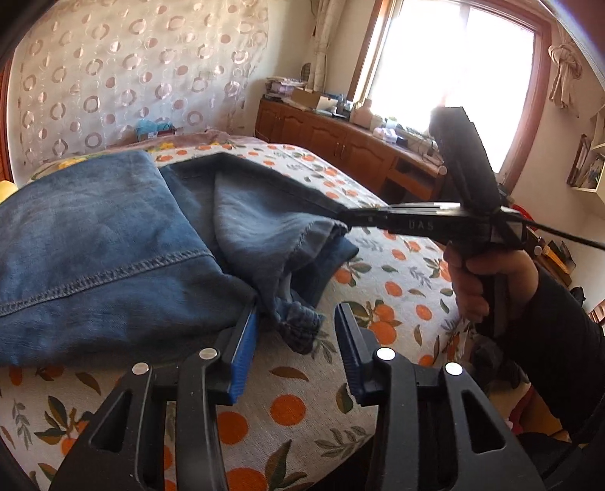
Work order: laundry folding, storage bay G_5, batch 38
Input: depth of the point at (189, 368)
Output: 6.7 cm
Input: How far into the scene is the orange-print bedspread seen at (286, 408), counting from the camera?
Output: 11.5 cm
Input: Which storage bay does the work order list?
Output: Bay G_5
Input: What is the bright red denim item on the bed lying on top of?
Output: The denim is blue, and it lies on a patterned bedspread.
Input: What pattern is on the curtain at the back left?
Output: Rings and round dots
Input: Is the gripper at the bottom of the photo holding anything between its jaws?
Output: No, its jaws are open with nothing gripped between them.
